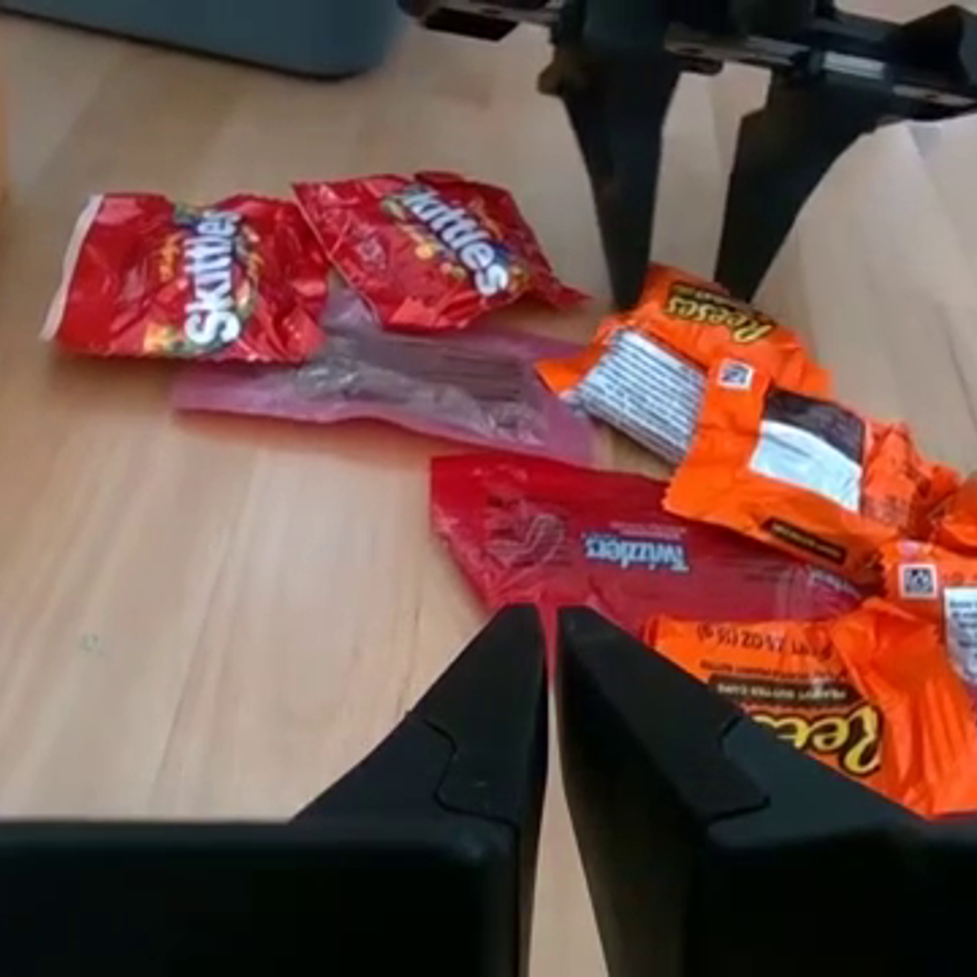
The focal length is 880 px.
With a horizontal ruler's zero at the left edge of the photo, which has the larger reading, the pale pink-mauve packet @ [454, 389] or the red candy packet @ [194, 280]?
The pale pink-mauve packet.
In image pixel coordinates, with x growing rightward, does the pale pink-mauve packet @ [454, 389] have a larger x value than the red candy packet @ [194, 280]?
Yes.
Was the camera aimed too far left to have the teal bin @ [321, 39] centred?
No.
